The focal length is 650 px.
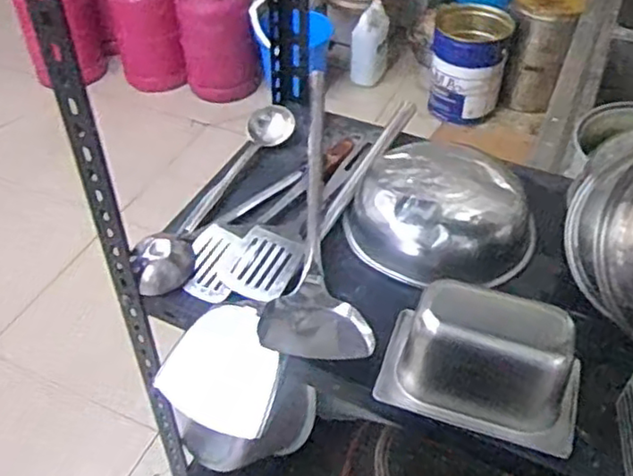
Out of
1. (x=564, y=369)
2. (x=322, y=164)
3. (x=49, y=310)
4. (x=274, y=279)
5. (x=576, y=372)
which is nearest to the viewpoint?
(x=564, y=369)

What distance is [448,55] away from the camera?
2.804 m

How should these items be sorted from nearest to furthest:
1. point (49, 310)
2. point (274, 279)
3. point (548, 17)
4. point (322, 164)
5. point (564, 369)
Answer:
point (564, 369) → point (274, 279) → point (322, 164) → point (49, 310) → point (548, 17)

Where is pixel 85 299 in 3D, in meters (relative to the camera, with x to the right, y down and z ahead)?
(-0.745, 0.197, 2.104)

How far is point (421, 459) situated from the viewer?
1.015 m

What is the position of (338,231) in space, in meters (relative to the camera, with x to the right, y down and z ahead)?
(0.026, -0.008, 0.777)

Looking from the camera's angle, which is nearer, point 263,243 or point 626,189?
point 626,189

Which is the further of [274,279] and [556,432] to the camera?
[274,279]

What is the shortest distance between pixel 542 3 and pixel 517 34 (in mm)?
146

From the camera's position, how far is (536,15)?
2.613 meters

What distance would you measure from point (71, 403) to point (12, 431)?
0.566ft

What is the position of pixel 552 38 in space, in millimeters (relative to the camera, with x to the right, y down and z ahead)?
(966, -813, 2666)

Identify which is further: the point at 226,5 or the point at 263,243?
the point at 226,5

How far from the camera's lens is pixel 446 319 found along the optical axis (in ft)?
1.874

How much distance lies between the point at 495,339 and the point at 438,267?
0.180 meters

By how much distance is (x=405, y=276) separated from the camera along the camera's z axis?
784 mm

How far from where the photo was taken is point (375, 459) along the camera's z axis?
103.4cm

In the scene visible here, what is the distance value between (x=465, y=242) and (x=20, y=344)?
173.2cm

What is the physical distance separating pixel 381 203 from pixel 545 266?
258 mm

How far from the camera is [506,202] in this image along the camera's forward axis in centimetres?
72.2

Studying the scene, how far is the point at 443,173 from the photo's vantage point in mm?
745

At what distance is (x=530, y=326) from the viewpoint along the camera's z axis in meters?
0.562

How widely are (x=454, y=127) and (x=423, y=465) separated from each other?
2032 millimetres
